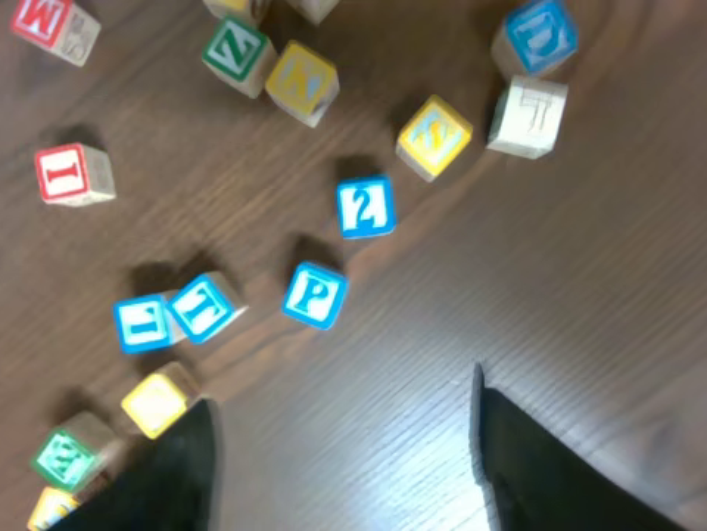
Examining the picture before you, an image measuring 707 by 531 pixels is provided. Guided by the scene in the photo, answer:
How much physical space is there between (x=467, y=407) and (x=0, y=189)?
0.330 m

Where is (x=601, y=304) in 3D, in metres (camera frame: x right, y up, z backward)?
(0.149, -0.023, -0.290)

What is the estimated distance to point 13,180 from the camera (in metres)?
0.301

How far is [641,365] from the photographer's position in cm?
29.1

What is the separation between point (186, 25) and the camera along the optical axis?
294 millimetres

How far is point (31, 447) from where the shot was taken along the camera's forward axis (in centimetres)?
30.7

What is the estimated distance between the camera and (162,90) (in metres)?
0.295

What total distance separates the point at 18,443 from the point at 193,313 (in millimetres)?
164

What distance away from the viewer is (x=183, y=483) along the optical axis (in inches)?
2.93

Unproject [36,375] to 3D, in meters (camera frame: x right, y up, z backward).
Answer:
(-0.208, -0.072, -0.305)

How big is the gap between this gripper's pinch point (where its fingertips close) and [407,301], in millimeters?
203

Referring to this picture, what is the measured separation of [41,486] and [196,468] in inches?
12.16

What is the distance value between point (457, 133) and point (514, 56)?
53 mm

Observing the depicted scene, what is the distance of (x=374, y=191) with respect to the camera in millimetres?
263

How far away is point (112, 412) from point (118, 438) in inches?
0.68

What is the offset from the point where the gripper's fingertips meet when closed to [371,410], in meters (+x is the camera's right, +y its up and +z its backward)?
(0.015, -0.056, -0.203)

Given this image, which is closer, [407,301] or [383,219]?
[383,219]

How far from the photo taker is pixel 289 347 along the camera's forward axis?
0.299m

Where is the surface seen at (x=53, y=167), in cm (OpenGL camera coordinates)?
(-17.3, 5.7, -26.8)

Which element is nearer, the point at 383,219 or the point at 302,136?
the point at 383,219

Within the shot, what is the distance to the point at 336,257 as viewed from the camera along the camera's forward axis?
11.62 inches

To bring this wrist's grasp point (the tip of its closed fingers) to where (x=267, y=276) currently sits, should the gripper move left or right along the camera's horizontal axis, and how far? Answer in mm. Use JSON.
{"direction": "left", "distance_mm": 51}

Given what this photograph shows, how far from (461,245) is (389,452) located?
135 mm

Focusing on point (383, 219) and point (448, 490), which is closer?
point (383, 219)

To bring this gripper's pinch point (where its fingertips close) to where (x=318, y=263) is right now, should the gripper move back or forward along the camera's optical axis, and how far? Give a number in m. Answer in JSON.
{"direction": "forward", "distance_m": 0.200}
